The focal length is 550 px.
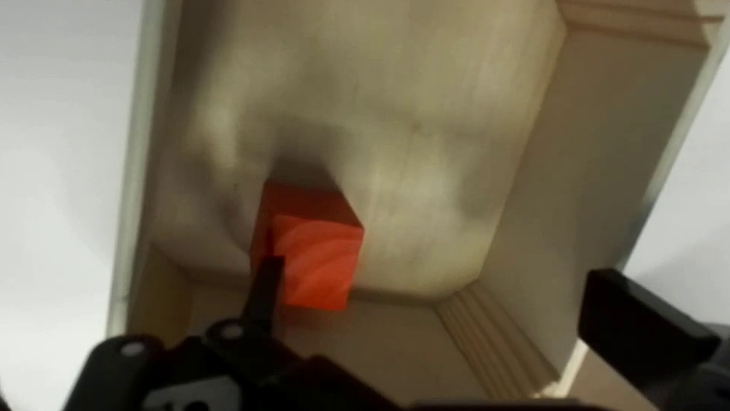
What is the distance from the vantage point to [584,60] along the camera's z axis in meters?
0.183

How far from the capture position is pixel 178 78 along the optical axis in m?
0.168

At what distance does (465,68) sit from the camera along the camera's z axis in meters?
0.189

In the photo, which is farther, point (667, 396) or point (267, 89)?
point (267, 89)

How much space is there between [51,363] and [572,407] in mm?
180

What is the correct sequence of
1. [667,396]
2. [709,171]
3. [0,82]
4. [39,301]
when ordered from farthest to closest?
[709,171] → [39,301] → [0,82] → [667,396]

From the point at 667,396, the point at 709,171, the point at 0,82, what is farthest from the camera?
the point at 709,171

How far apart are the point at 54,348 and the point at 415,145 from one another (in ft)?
0.489

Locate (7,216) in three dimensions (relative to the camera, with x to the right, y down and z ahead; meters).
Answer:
(-0.116, 0.004, 0.171)

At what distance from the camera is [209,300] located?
0.189 meters

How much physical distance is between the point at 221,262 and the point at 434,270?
0.082 meters

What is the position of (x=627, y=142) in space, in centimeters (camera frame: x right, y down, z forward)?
(7.4, -1.8, 16.4)

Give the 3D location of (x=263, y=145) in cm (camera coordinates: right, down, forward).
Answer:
(-3.4, -2.0, 18.2)

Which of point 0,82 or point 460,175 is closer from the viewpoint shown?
point 0,82

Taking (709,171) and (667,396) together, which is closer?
(667,396)

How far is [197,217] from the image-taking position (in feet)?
0.609

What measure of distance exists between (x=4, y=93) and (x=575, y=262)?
0.592 feet

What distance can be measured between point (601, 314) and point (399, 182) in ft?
0.259

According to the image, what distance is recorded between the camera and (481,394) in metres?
0.190

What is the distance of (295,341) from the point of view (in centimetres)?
17.8

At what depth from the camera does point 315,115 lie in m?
0.183

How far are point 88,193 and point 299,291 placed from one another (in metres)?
0.077

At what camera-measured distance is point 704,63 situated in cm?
14.4
